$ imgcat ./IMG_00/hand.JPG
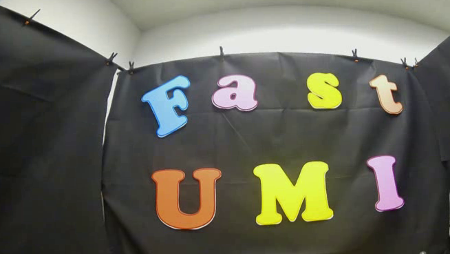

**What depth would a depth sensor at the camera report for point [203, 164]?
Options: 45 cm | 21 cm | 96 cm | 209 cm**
96 cm

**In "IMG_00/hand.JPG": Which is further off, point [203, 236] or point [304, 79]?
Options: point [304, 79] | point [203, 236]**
point [304, 79]

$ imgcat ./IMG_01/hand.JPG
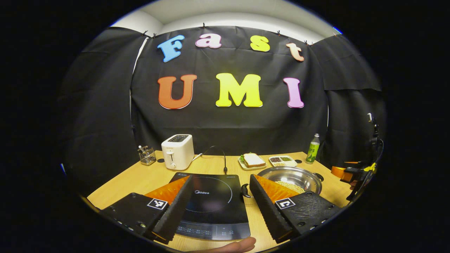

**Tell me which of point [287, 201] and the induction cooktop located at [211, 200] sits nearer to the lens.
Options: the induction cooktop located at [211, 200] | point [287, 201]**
point [287, 201]

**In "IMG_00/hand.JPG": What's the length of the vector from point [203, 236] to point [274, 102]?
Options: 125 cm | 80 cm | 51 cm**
80 cm

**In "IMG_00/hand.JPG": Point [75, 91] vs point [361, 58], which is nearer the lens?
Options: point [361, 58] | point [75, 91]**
point [75, 91]

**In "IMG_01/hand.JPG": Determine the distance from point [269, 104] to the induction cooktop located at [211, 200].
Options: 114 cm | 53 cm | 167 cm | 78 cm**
78 cm

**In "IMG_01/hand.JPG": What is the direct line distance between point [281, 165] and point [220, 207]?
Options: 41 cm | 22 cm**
41 cm

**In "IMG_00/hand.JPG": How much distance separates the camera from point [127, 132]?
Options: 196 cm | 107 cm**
107 cm

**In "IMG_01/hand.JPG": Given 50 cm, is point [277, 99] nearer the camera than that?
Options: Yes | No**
No

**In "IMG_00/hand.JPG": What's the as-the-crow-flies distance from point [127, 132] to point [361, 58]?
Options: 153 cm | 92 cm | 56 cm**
153 cm

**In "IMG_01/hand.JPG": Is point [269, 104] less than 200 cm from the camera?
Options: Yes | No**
Yes

